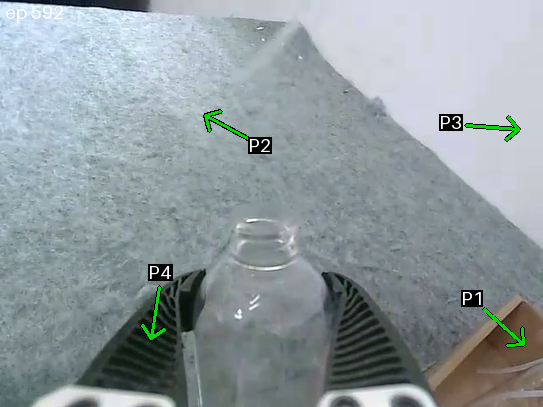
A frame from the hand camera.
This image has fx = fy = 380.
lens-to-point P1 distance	264 millimetres.
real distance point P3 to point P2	308 millimetres.
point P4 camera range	93 millimetres.
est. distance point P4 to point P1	270 millimetres.
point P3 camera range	379 millimetres.
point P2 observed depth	368 millimetres.
